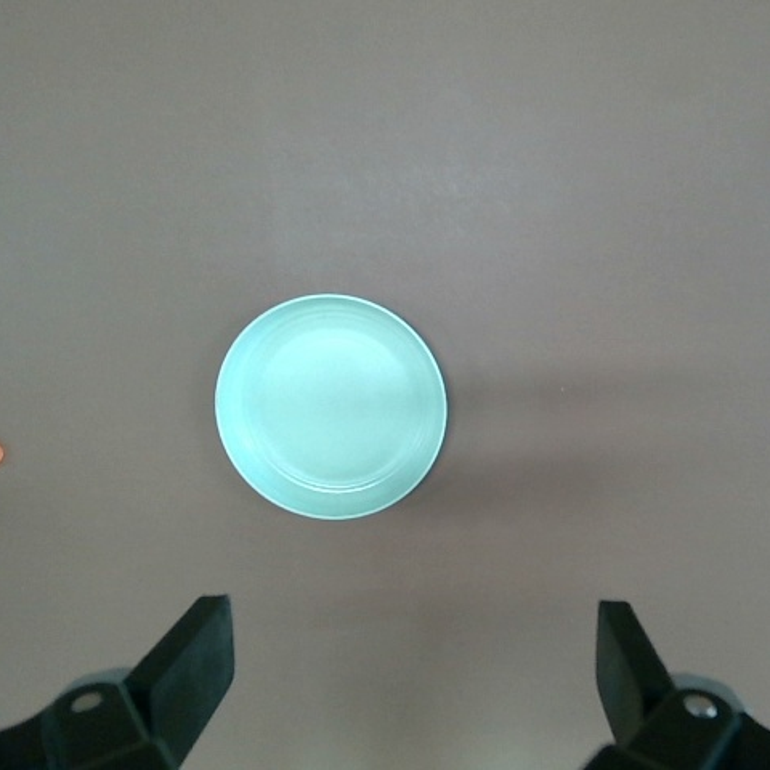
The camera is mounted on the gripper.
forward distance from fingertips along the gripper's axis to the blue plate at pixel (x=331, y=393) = 39.2cm
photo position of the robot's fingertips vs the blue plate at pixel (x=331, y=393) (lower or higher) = lower
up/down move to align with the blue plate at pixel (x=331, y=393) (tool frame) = up 0.9cm
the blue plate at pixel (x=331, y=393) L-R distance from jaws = left 10.1cm
